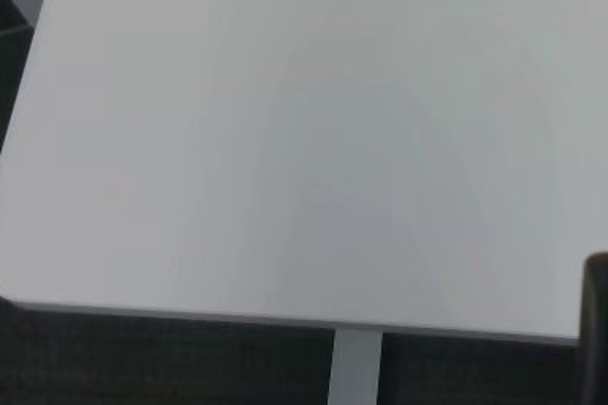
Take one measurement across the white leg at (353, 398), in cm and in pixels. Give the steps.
Real span: about 5.7 cm
Opposite edges: (329, 396), (376, 400)
Span in the image = sqrt((376 - 329)^2 + (400 - 396)^2) = 47 px
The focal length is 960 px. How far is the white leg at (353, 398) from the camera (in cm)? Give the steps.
Depth = focal length * real span / span in the image = 960 * 5.7 / 47 = 116.4 cm
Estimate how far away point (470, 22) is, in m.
0.531
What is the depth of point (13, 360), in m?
1.216
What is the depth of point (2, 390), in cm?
120.0
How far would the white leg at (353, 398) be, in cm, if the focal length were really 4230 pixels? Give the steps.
Depth = focal length * real span / span in the image = 4230 * 5.7 / 47 = 513.0 cm
